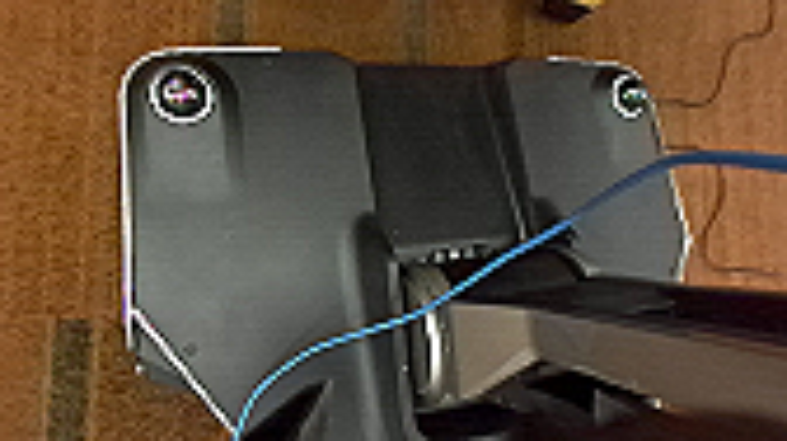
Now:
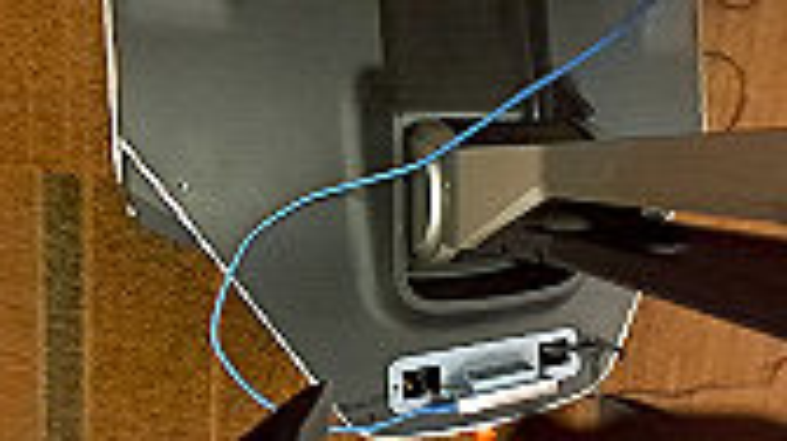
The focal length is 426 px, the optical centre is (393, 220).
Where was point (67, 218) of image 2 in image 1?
[76, 363]
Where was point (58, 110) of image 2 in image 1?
[73, 260]
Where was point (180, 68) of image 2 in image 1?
[189, 236]
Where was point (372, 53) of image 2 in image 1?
[365, 203]
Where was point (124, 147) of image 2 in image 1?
[136, 315]
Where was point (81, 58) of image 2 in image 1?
[98, 212]
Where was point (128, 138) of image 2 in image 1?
[142, 307]
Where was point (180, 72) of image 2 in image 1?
[189, 240]
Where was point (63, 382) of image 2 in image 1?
out of view
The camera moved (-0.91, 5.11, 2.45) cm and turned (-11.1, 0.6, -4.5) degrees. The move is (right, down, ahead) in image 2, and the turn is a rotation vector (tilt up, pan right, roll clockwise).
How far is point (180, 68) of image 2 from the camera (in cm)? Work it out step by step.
In image 1: (189, 236)
Lens distortion: small
With the camera's turn undone = (189, 236) rotated by (11.1, -0.6, 4.5) degrees = (183, 136)
Disparity in y = 136 - 68 = 68 px
Pixels from centre = 136 - 220 = -84 px
Depth = (focal length * move down - pixels from centre * move ahead) / disparity = (426 * 5.11 - (-84) * 2.45) / 68 = (2176.86 - (-205.8)) / 68 = 2382.66 / 68 = 35.0 cm
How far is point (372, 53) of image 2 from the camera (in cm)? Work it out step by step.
In image 1: (365, 203)
Lens distortion: small
With the camera's turn undone = (365, 203) rotated by (11.1, -0.6, 4.5) degrees = (364, 116)
Disparity in y = 116 - 53 = 63 px
Pixels from centre = 116 - 220 = -104 px
Depth = (focal length * move down - pixels from centre * move ahead) / disparity = (426 * 5.11 - (-104) * 2.45) / 63 = (2176.86 - (-254.8)) / 63 = 2431.66 / 63 = 38.6 cm
